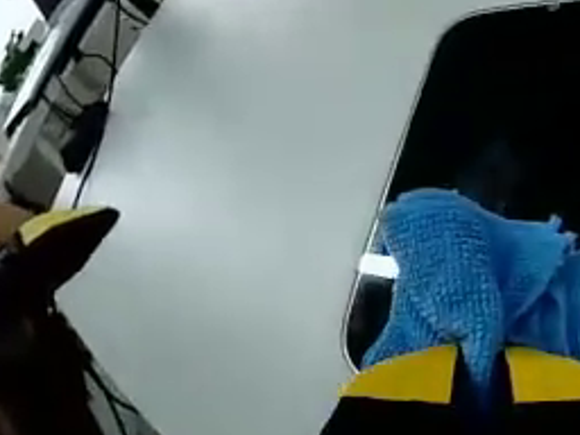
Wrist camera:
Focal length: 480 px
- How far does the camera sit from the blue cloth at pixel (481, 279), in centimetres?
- 10.6 centimetres.
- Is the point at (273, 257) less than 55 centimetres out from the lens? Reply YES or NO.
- YES.
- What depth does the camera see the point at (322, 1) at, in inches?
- 12.0 inches.
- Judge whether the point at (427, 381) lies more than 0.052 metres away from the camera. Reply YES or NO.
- YES.
